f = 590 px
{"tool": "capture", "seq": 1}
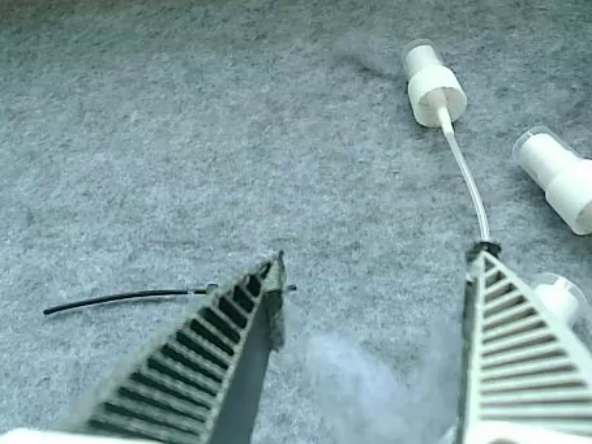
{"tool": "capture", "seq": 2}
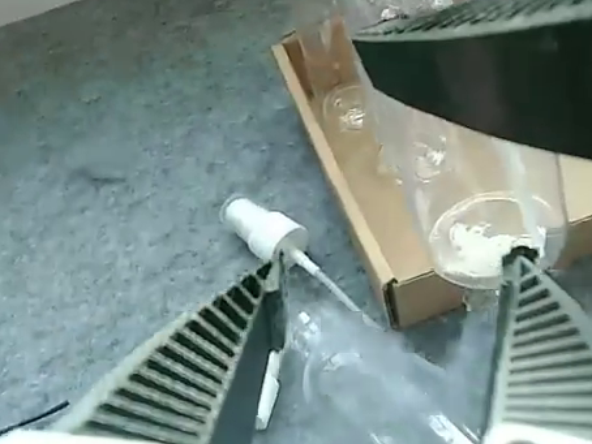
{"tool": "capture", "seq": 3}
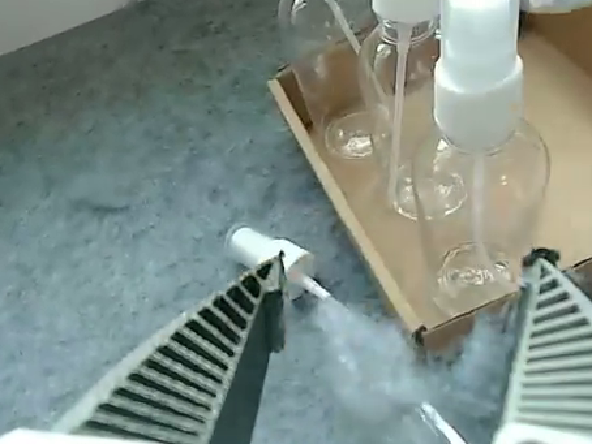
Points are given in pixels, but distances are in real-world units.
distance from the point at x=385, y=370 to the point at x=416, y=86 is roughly 4.4 in
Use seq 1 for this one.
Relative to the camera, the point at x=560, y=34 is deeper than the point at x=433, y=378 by 2.9 in.
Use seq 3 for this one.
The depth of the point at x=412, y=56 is 7.9 in.
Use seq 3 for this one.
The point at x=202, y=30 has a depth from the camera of 15.4 in.
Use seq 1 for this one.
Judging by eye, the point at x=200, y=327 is 4.3 in from the camera.
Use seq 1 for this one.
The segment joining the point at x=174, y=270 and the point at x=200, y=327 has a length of 5.7 in.
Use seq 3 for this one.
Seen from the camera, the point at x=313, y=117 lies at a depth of 11.6 in.
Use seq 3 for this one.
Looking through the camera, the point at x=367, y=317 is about 9.9 in away.
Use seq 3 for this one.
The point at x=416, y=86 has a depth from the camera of 8.3 in.
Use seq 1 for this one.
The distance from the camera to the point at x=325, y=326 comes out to 8.6 in.
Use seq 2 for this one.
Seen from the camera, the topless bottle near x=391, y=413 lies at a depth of 8.9 in.
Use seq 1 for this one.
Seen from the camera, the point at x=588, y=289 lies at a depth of 8.0 in.
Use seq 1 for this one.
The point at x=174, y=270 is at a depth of 9.9 in.
